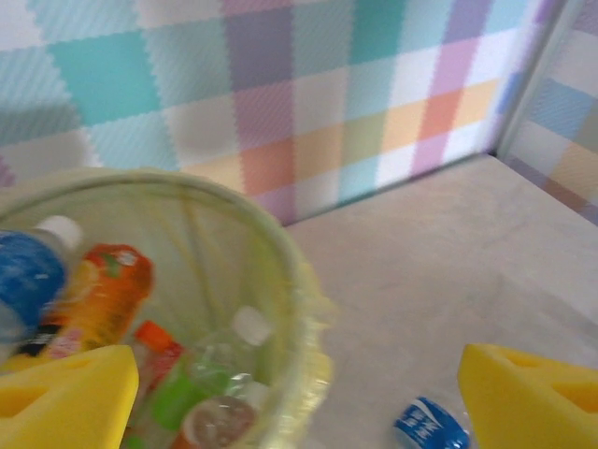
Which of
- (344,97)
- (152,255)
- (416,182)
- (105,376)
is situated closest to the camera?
(105,376)

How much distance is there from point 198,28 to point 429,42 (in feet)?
1.175

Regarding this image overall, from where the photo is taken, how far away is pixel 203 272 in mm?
357

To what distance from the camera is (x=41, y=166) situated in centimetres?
40.9

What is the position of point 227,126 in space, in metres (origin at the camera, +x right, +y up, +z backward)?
(-0.088, 0.132, -0.488)

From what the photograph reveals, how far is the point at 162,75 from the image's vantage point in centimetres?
40.9

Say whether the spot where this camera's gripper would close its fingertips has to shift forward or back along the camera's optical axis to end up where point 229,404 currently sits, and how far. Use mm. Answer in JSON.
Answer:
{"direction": "forward", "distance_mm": 163}

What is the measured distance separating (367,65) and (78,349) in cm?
49.6

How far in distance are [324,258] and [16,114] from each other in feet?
1.432

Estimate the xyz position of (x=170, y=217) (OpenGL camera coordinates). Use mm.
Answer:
(-106, 7, -316)

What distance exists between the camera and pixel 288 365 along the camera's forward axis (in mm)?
181

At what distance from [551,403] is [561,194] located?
0.868m

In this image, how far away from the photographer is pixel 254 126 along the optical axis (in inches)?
20.00

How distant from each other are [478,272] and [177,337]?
457 millimetres

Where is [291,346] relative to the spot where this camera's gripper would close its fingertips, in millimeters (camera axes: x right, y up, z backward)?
(-2, -27, -96)

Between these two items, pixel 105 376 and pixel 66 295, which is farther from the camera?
pixel 66 295

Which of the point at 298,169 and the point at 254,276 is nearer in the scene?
the point at 254,276

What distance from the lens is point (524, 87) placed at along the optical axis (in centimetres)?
72.5

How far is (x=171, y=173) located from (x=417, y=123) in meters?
0.510

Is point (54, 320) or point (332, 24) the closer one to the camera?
point (54, 320)

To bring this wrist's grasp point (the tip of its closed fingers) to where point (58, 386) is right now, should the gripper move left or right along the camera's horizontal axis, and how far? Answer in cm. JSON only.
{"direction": "left", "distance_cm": 4.5}

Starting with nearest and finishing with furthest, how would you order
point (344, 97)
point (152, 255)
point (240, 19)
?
point (152, 255), point (240, 19), point (344, 97)

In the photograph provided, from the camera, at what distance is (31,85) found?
35.8 cm

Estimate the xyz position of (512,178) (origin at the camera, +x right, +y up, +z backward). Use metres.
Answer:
(0.448, 0.097, -0.744)

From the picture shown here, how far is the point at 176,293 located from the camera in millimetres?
382

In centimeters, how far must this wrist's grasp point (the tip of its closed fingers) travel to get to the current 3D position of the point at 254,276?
20.7

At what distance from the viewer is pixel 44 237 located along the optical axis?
27.0cm
